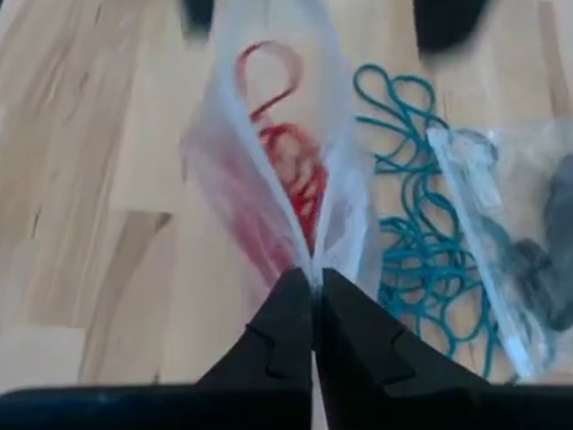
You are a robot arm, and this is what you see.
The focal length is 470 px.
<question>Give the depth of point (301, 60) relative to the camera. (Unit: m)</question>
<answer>about 0.337 m</answer>
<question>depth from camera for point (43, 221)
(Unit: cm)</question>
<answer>about 26.9 cm</answer>
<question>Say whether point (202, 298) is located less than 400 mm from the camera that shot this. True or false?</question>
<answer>true</answer>
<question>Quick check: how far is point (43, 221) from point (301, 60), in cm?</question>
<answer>about 20.3 cm</answer>
